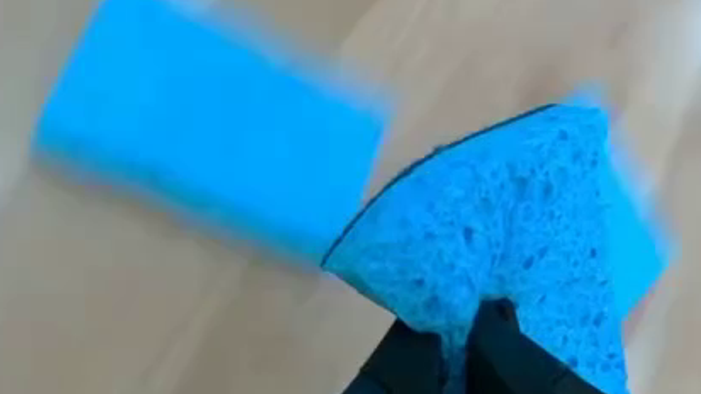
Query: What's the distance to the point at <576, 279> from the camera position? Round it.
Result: 0.11 meters
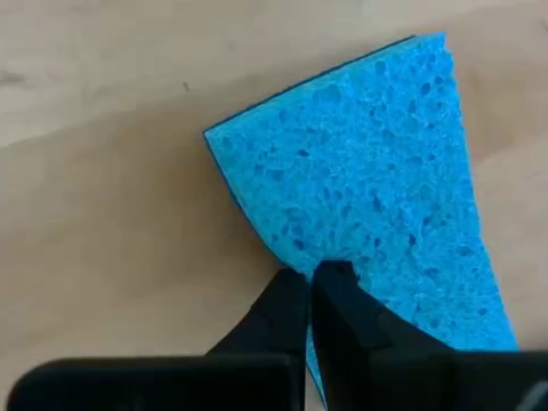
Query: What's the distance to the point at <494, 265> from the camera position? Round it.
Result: 0.14 meters
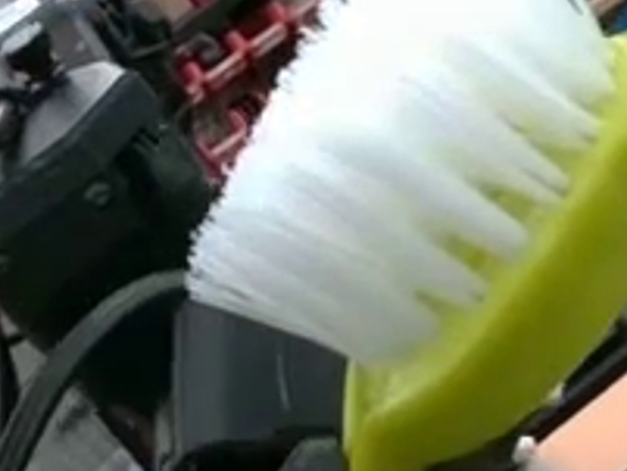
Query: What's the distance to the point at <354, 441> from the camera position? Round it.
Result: 0.09 meters
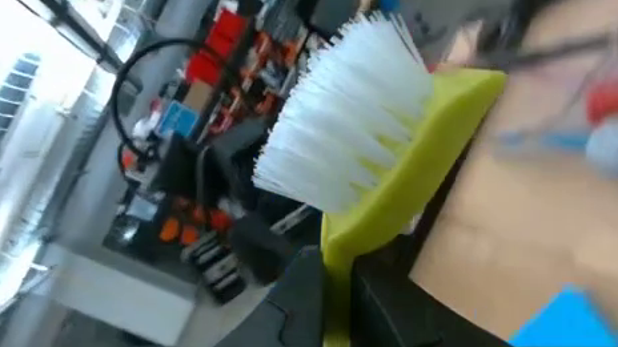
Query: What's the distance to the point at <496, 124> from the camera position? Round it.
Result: 0.53 meters
